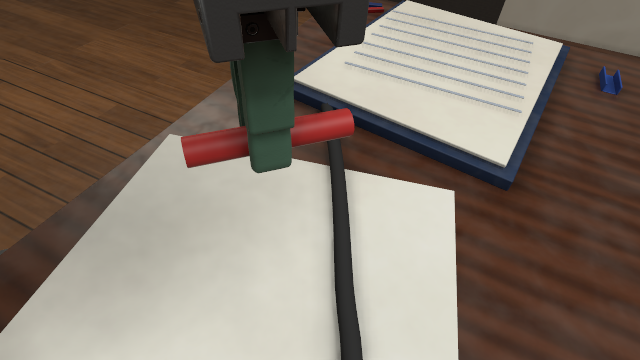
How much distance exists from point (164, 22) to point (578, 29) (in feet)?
9.16

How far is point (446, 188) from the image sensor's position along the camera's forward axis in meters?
0.47

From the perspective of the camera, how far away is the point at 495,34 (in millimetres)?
733

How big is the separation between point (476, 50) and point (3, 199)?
1.64 metres

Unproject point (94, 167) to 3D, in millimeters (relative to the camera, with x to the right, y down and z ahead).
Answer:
(-913, -51, 1527)

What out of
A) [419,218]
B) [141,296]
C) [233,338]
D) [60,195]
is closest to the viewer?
[233,338]

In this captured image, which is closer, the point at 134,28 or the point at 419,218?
the point at 419,218

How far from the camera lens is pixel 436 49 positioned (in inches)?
26.52

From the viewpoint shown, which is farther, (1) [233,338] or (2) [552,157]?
(2) [552,157]

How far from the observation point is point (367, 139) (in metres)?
0.53

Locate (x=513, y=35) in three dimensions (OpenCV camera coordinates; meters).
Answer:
(0.379, -0.283, 0.739)

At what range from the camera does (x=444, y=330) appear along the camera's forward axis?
0.34 meters

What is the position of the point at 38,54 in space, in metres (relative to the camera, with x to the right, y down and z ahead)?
(-1.589, -0.709, 2.129)

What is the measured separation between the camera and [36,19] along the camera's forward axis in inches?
95.93

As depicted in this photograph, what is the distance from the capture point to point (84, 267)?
363 mm

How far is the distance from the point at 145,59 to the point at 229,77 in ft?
1.72

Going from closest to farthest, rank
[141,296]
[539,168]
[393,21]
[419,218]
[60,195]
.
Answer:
1. [141,296]
2. [419,218]
3. [539,168]
4. [393,21]
5. [60,195]

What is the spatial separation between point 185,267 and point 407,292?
0.712ft

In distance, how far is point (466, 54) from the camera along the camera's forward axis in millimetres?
671

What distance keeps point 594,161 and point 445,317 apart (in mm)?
350

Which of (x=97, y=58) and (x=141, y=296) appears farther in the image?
(x=97, y=58)

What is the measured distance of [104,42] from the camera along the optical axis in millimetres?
2268

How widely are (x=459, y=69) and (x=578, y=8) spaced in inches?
100.72
